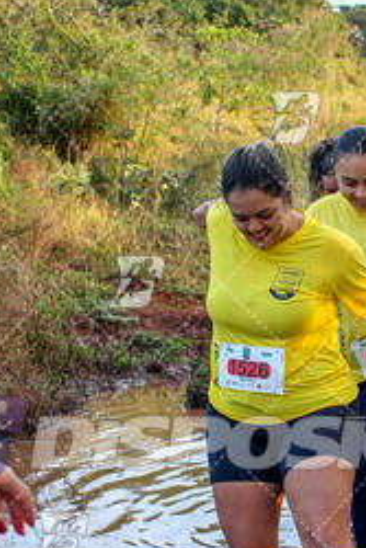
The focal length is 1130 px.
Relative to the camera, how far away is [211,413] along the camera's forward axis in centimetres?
422

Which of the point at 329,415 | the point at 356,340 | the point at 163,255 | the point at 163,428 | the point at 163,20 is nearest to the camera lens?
the point at 329,415

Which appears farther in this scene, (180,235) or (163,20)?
(163,20)

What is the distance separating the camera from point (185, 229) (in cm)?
1426

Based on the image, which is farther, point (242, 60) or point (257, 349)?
point (242, 60)

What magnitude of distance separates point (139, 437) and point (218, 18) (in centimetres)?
1646

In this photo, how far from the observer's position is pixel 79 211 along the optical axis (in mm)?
13416

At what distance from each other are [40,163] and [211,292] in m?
10.6

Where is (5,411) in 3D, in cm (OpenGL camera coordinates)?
(-137, -106, -889)

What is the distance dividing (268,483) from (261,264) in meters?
0.80

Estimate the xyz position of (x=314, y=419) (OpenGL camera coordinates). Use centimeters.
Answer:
(46, -52, -397)

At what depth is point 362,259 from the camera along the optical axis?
13.5 ft

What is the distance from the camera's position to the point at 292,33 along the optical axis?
22.2 meters

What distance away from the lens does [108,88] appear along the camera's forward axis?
15228 mm

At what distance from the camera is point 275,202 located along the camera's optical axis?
387 cm

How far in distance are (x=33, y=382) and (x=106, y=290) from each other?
318cm

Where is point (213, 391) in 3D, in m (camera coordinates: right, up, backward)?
(0.12, -0.44, -4.26)

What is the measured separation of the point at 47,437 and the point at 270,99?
10.5 meters

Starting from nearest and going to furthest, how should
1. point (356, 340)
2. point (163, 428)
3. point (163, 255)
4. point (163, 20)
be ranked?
point (356, 340)
point (163, 428)
point (163, 255)
point (163, 20)

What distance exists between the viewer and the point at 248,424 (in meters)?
4.06

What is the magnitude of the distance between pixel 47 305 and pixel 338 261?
6203 millimetres

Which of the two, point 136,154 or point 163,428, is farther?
point 136,154

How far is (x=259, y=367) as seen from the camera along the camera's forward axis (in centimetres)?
399
